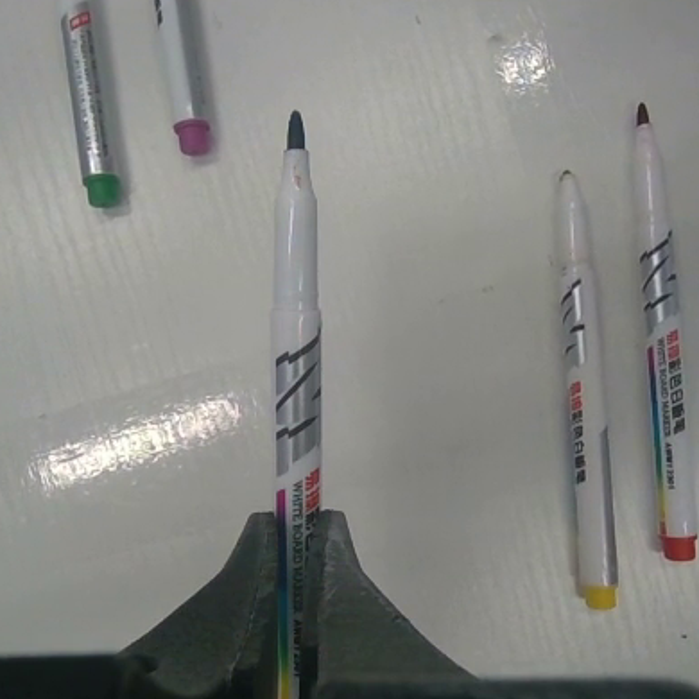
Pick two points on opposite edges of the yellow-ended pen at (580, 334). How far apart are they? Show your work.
Physical size ≈ 13.0 cm
Edges: (570, 172), (599, 608)
Apparent size = sqrt((599 - 570)^2 + (608 - 172)^2) = 437 px
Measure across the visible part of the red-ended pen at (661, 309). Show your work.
Physical size ≈ 13.5 cm
Edges: (646, 106), (680, 562)
Apparent size = sqrt((680 - 646)^2 + (562 - 106)^2) = 457 px
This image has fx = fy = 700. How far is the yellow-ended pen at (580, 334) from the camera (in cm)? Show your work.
Depth = focal length * physical size / apparent size = 700 * 13.0 / 437 = 20.8 cm
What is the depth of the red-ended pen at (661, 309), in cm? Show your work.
Depth = focal length * physical size / apparent size = 700 * 13.5 / 457 = 20.7 cm
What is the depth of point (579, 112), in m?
0.208
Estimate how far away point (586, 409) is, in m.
0.203
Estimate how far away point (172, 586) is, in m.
0.216
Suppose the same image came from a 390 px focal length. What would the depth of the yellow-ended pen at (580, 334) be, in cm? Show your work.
Depth = focal length * physical size / apparent size = 390 * 13.0 / 437 = 11.6 cm
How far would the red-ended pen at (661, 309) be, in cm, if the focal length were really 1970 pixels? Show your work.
Depth = focal length * physical size / apparent size = 1970 * 13.5 / 457 = 58.2 cm
